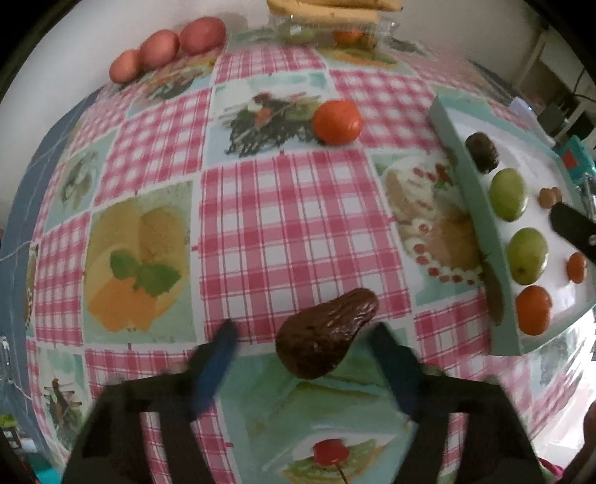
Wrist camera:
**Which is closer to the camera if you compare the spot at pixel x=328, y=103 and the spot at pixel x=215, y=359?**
The spot at pixel x=215, y=359 is the nearer one.

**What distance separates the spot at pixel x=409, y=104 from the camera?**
174mm from the camera.

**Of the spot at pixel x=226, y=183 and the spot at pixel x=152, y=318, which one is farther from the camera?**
The spot at pixel x=226, y=183, I'd say.

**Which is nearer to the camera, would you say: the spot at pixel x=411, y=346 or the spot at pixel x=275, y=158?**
Looks like the spot at pixel x=411, y=346.

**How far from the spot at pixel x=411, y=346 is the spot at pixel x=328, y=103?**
They're about 170mm apart.

